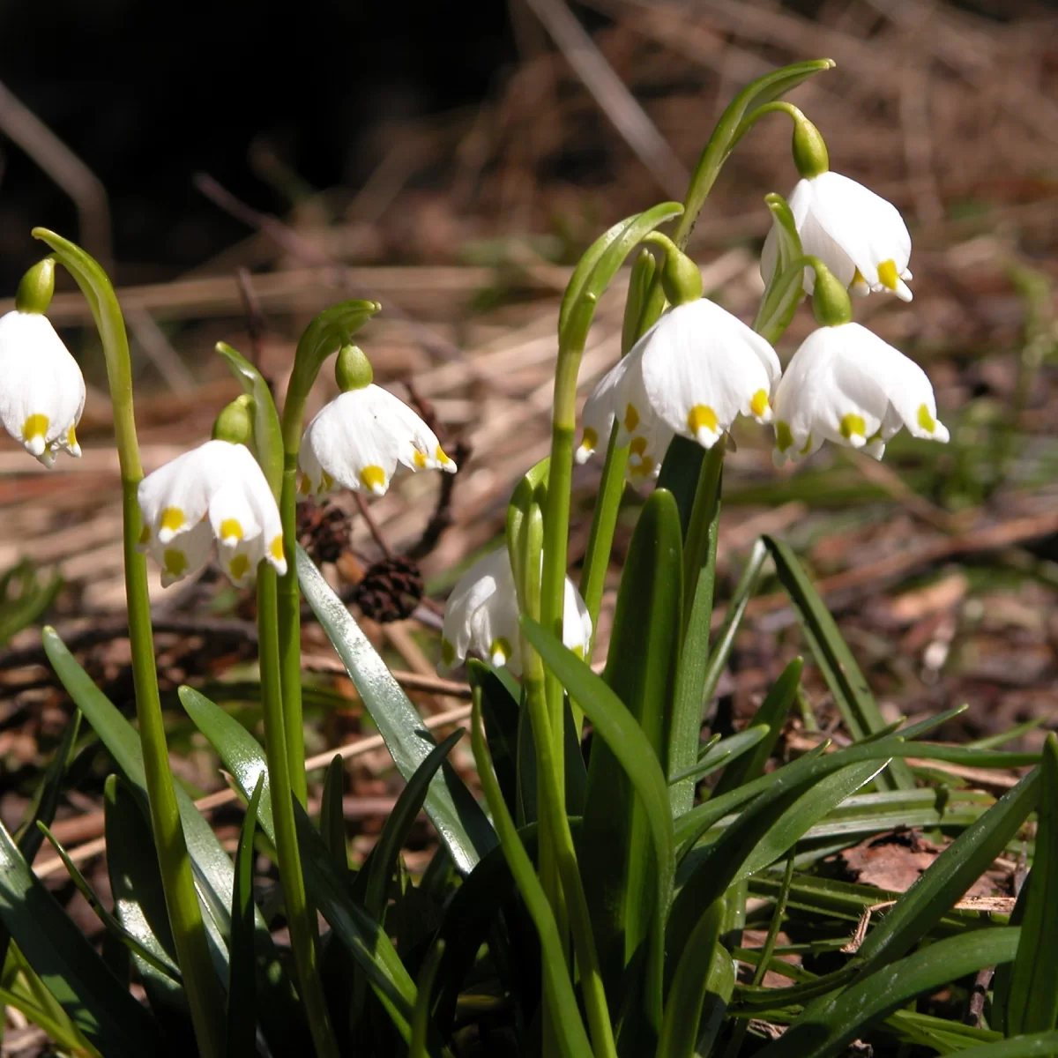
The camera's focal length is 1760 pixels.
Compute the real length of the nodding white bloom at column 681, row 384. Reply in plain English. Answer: Best guess, 2.9 cm.
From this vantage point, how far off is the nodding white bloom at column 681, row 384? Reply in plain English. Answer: Close to 22.6 cm.
